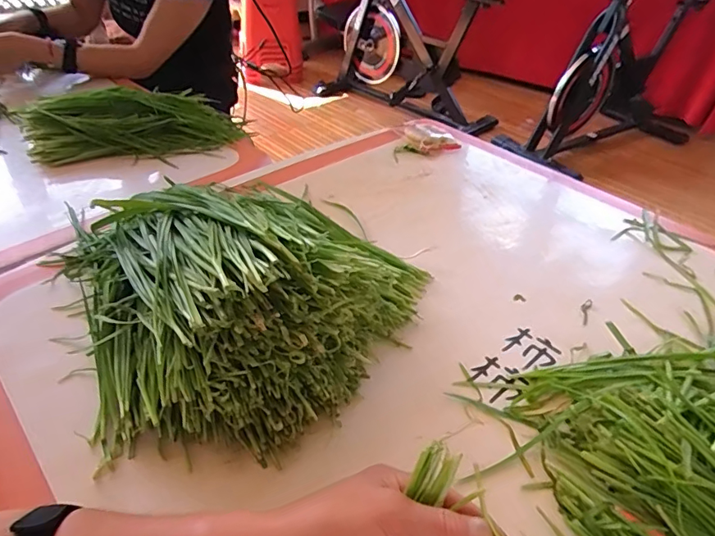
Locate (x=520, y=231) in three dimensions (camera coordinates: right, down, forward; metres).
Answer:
(0.208, -0.047, 0.647)

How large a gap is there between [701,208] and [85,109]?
91.50 inches

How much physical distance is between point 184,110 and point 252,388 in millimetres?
576

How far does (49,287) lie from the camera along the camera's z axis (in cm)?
49.7

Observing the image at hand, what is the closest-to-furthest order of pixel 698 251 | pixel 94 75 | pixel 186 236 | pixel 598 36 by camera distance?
pixel 186 236
pixel 698 251
pixel 94 75
pixel 598 36

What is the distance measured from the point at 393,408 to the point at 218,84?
1053 millimetres

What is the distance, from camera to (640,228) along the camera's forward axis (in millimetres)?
674

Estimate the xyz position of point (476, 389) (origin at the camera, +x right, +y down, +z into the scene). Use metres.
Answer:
(0.106, 0.109, 0.447)

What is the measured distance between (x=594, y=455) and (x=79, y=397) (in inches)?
17.30

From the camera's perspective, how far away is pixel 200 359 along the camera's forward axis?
1.127ft

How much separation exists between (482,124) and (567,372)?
2350mm

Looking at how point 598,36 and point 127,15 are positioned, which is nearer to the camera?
point 127,15

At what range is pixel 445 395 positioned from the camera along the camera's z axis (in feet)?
1.44

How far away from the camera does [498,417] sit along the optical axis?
0.43 m

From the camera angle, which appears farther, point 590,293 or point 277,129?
point 277,129

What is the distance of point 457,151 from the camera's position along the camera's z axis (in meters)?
0.81

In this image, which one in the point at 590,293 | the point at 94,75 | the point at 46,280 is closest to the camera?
the point at 46,280

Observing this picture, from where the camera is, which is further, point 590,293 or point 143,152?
point 143,152

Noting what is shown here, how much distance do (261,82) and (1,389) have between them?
2.60m

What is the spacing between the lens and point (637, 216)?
0.70m

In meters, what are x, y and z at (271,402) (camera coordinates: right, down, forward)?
(-0.065, 0.102, 0.367)

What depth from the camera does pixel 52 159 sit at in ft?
2.24

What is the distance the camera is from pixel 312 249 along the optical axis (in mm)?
381
